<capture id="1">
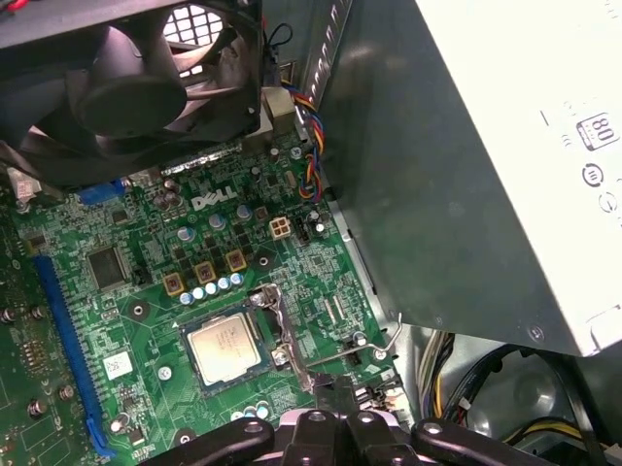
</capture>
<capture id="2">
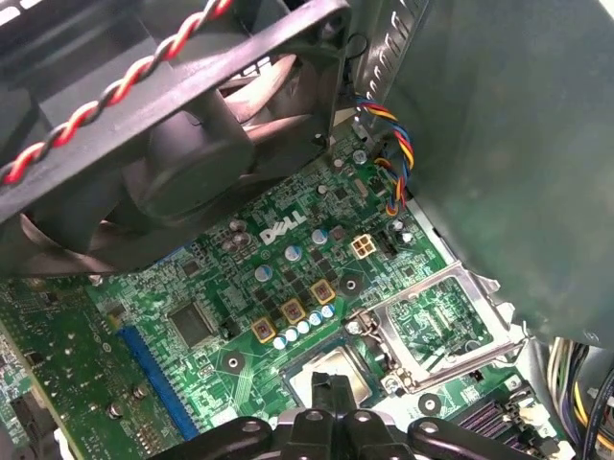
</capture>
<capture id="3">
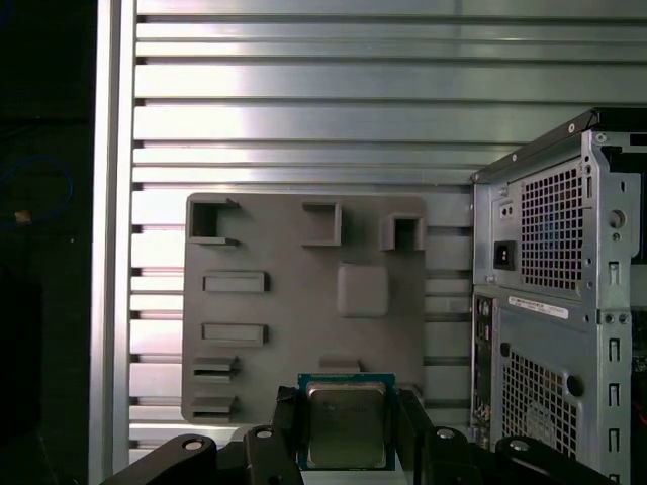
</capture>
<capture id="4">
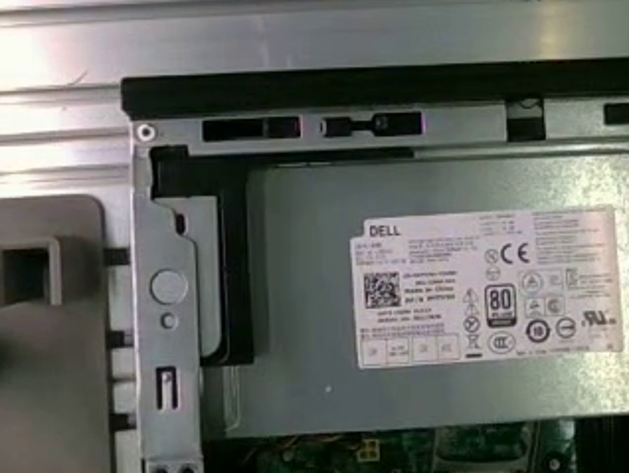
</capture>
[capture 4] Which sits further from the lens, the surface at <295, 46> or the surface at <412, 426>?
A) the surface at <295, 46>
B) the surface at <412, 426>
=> A
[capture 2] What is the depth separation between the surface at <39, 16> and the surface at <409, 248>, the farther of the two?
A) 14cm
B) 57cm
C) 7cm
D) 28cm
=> A
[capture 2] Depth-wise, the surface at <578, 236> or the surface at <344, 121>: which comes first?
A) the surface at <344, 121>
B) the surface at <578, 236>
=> B
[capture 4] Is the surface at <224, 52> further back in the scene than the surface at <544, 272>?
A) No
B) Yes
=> B
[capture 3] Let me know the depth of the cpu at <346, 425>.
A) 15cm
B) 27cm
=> A
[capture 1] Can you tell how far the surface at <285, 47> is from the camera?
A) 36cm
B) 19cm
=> B
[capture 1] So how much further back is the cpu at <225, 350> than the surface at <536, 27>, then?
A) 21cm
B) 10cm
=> B
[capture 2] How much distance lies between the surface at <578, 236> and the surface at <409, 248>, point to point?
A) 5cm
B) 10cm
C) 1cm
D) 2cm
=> B
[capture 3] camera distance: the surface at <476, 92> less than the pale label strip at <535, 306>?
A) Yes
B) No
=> B
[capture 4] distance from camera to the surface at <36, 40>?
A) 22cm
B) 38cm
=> B
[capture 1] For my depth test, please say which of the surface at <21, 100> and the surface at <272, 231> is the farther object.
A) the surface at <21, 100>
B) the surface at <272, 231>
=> B
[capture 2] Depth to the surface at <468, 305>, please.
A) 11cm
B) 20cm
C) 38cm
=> B
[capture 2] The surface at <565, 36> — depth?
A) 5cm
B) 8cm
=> B
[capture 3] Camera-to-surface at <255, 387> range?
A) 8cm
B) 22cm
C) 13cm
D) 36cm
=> D
